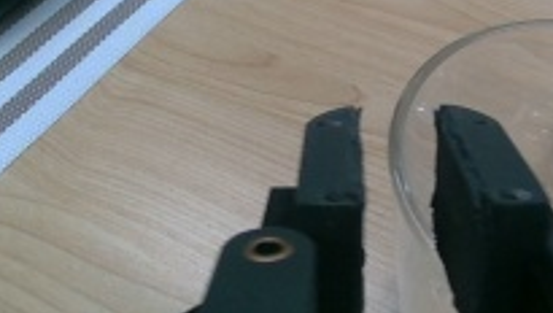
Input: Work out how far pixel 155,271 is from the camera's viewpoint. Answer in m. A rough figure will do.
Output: 0.20 m
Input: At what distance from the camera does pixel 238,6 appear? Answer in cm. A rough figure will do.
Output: 27 cm
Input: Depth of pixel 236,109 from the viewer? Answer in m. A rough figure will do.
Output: 0.23 m
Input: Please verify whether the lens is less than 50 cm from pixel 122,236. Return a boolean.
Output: True
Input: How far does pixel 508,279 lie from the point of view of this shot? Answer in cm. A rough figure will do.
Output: 7 cm
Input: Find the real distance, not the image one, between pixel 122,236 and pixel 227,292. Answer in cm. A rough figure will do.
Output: 15 cm
